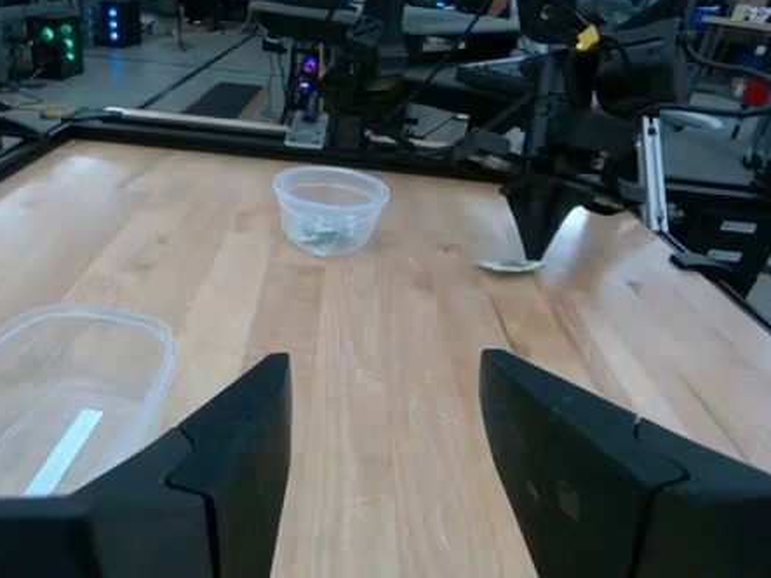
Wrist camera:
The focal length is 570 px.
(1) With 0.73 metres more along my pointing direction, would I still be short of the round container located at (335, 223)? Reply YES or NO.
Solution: NO
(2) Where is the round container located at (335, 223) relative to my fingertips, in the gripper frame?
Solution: 0.007 metres to the left, then 0.076 metres down, then 0.387 metres forward
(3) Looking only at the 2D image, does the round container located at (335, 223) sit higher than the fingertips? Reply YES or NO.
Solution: YES
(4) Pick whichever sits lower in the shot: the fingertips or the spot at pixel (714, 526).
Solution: the spot at pixel (714, 526)
